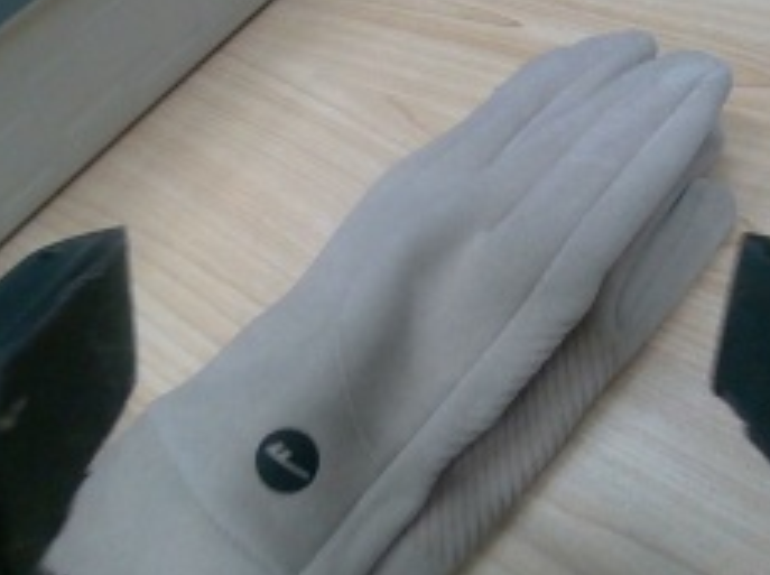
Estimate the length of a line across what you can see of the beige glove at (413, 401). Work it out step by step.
Physical span ~ 7.9 cm
Opposite edges: (298, 283), (512, 502)
Span in the image = sqrt((512 - 298)**2 + (502 - 283)**2) = 306 px
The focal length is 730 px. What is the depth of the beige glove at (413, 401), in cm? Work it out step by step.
Depth = focal length * physical span / span in the image = 730 * 7.9 / 306 = 18.8 cm
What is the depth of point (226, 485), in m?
0.169
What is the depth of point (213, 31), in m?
0.331
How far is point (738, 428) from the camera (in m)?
0.181
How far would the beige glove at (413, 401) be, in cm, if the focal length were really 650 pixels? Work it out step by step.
Depth = focal length * physical span / span in the image = 650 * 7.9 / 306 = 16.8 cm
